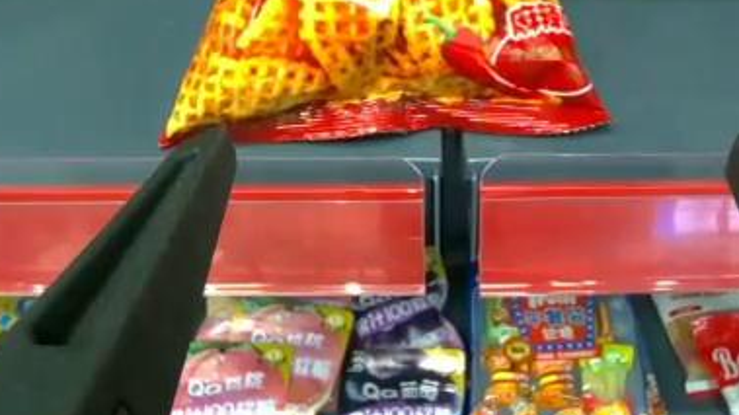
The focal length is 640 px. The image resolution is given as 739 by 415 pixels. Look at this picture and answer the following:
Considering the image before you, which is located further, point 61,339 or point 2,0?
point 2,0

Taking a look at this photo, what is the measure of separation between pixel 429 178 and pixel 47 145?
0.146m

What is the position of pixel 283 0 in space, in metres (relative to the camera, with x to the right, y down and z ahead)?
(-0.026, -0.063, 0.196)

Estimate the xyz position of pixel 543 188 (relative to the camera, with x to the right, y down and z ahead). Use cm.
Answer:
(5.8, -0.6, 20.8)

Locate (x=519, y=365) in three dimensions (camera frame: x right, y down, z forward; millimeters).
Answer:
(151, 157, 630)

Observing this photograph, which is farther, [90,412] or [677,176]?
[677,176]

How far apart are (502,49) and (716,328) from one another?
0.521 metres

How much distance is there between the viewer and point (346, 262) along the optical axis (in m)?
0.232

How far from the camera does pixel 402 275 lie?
23.2 cm

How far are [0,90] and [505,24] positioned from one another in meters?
0.211

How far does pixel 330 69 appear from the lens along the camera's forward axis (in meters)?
0.205

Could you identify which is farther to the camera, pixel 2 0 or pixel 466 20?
pixel 2 0

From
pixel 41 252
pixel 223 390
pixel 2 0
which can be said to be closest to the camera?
pixel 41 252

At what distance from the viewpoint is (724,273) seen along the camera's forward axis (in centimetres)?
21.6

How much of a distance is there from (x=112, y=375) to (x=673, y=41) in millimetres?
257

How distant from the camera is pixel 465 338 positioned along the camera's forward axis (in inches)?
26.72

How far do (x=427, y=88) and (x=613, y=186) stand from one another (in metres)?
0.071

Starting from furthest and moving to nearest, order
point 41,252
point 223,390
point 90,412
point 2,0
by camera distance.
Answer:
point 223,390 → point 2,0 → point 41,252 → point 90,412

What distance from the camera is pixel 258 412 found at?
2.090ft

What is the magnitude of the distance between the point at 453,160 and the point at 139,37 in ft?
0.543

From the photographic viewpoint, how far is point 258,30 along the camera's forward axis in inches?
7.91

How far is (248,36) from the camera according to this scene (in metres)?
0.203

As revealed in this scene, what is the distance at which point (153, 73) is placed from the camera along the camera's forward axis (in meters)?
0.280
